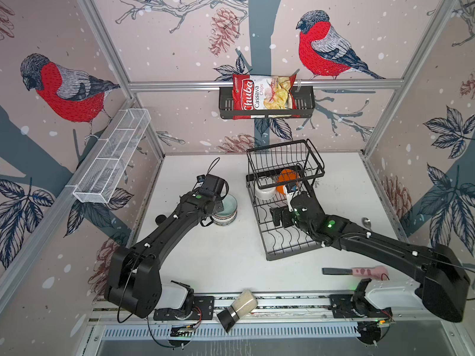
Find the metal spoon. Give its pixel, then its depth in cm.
(366, 222), 94.1 cm
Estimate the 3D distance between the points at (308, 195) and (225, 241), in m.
0.434
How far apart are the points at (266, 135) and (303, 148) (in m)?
0.320
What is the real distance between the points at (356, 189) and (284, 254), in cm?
51.6
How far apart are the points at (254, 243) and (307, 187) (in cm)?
36.4
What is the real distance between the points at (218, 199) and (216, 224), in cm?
16.7
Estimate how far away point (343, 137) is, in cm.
120.5
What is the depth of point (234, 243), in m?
0.894
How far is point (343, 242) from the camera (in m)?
0.545
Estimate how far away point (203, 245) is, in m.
0.886
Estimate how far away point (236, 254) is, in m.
0.871
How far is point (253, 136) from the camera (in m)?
1.195
